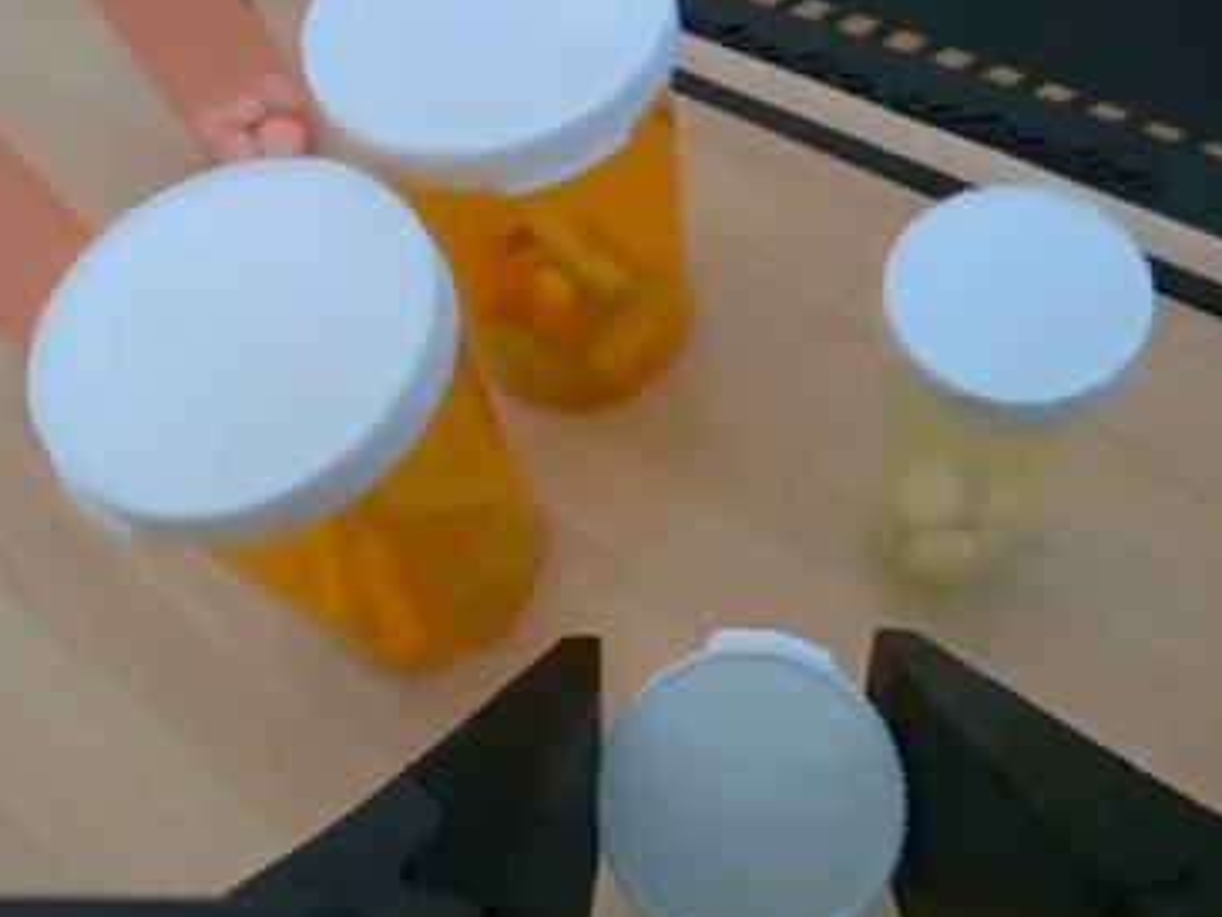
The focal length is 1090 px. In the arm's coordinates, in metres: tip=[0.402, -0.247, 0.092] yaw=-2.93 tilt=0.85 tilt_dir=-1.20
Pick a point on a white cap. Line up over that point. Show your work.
White cap: pixel (753, 780)
Where the gripper would land: (734, 680)
Offset right in the image: about 0.003 m
Offset up in the image: about -0.014 m
Image right, in the arm's axes = (cos(yaw), sin(yaw)) = (cos(-2.93), sin(-2.93)) = (-0.978, -0.210)
Image up, in the arm's axes = (-sin(yaw), cos(yaw)) = (0.210, -0.978)
Move = offset right * image right + offset up * image up = 0.003 * (-0.978, -0.210) + (-0.014) * (0.210, -0.978) = (-0.006, 0.013) m
New position = tip + move = (0.402, -0.247) + (-0.006, 0.013) = (0.396, -0.234) m
Distance to move = sqrt((-0.006)^2 + 0.013^2) = 0.014 m
Already lined up (within 0.02 m)? 0.014 < 0.02, so yes
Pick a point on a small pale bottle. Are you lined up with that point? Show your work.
Small pale bottle: pixel (1022, 303)
Where the gripper would land: (734, 680)
Offset right in the image: about 0.031 m
Offset up in the image: about 0.032 m
Image right, in the arm's axes = (cos(yaw), sin(yaw)) = (cos(-2.93), sin(-2.93)) = (-0.978, -0.210)
Image up, in the arm's axes = (-sin(yaw), cos(yaw)) = (0.210, -0.978)
Move = offset right * image right + offset up * image up = 0.031 * (-0.978, -0.210) + 0.032 * (0.210, -0.978) = (-0.024, -0.038) m
New position = tip + move = (0.402, -0.247) + (-0.024, -0.038) = (0.378, -0.285) m
Distance to move = sqrt((-0.024)^2 + (-0.038)^2) = 0.045 m
Lined up (within 0.02 m)? 0.045 >= 0.02, so no
